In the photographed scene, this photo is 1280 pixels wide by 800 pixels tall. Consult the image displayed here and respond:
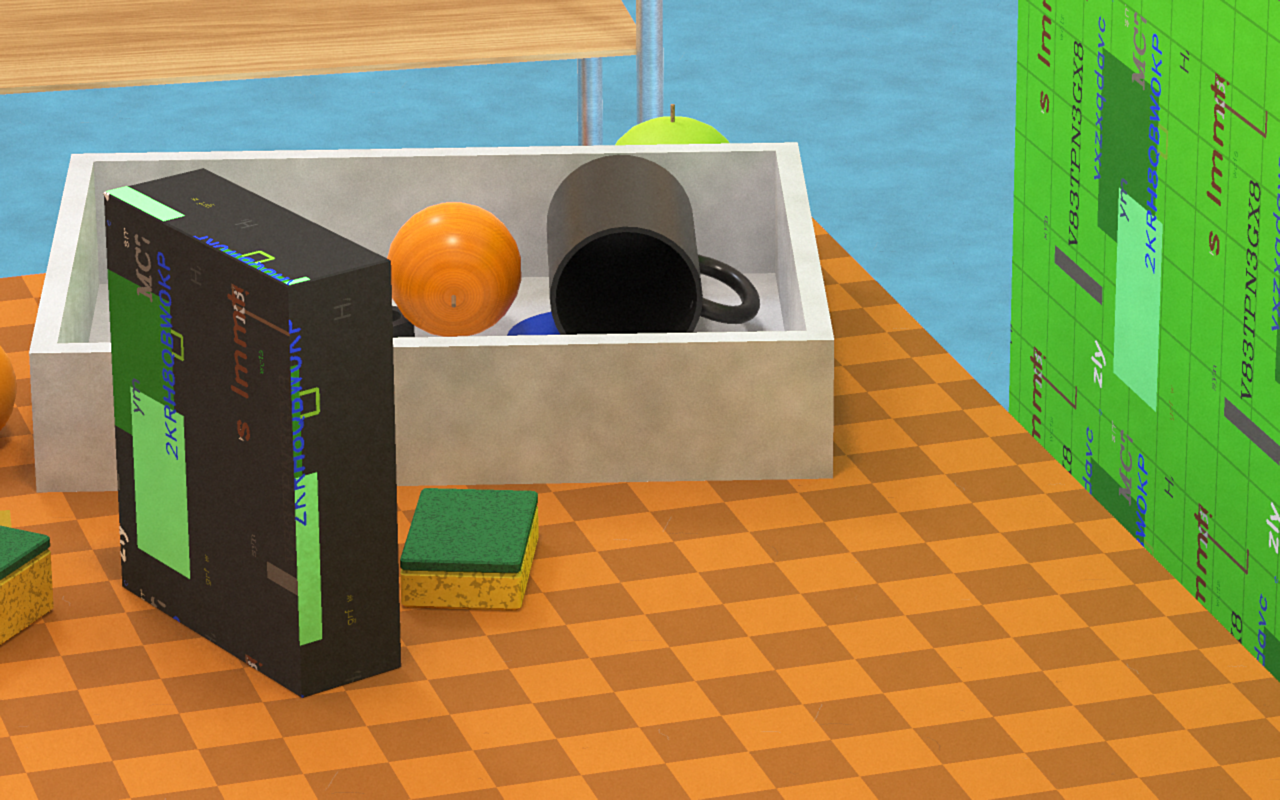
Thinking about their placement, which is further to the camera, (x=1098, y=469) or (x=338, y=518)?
(x=1098, y=469)

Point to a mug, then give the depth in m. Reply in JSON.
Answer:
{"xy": [632, 254], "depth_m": 2.800}

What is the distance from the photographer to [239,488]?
235.0 cm

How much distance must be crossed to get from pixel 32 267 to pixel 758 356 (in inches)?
105.84

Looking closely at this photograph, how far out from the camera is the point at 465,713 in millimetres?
2334

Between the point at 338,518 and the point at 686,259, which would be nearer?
the point at 338,518

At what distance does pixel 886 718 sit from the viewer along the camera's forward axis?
91.59 inches

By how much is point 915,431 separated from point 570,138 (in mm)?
2900

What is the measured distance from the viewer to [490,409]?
256.6cm

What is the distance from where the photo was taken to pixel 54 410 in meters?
2.56

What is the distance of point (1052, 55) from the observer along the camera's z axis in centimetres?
295.5

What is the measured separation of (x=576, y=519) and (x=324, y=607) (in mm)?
231

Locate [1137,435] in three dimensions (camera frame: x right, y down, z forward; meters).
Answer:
(0.281, 0.020, 2.897)

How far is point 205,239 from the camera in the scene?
2.33 metres

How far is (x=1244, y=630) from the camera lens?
2779mm

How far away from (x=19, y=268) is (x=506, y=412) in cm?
265.4

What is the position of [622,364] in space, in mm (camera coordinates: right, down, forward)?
(-9, -18, 2559)

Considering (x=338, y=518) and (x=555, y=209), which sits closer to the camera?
(x=338, y=518)
